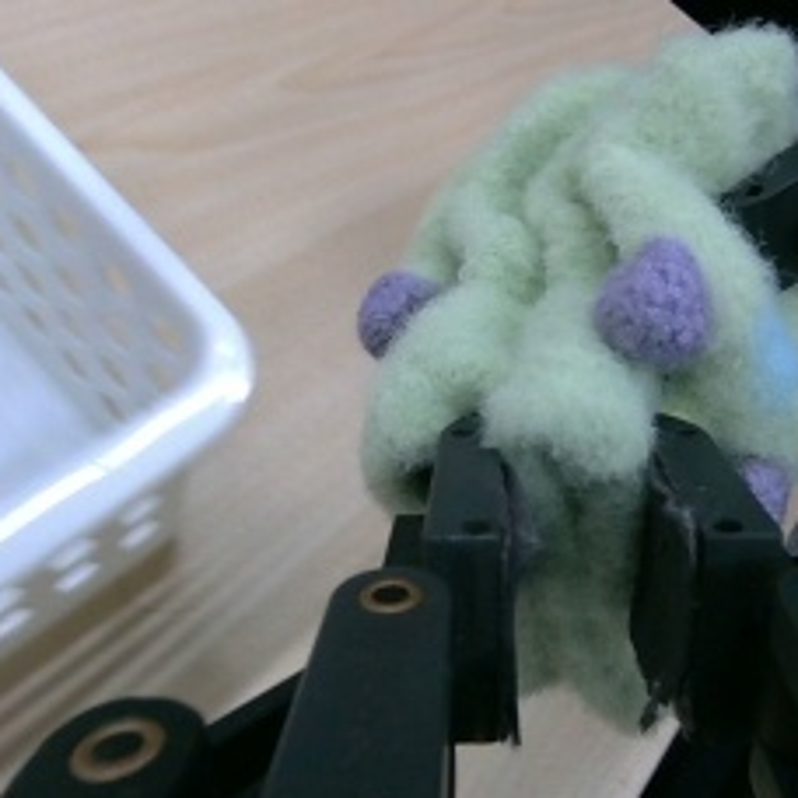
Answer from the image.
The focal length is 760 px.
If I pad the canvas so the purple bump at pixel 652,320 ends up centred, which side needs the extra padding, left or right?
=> right
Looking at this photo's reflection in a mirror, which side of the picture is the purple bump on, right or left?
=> left
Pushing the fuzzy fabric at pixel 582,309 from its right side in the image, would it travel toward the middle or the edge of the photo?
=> the middle
